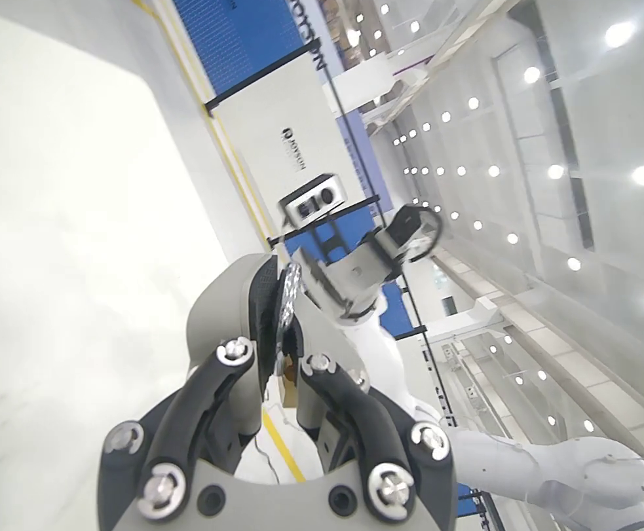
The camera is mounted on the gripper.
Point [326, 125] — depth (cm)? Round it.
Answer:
271 centimeters
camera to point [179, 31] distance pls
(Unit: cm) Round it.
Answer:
252 centimeters
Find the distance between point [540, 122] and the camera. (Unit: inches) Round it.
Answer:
183 inches
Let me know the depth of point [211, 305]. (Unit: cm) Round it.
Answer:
10 centimeters
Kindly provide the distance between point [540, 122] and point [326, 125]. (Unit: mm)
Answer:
3663 millimeters
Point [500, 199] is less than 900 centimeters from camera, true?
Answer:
Yes
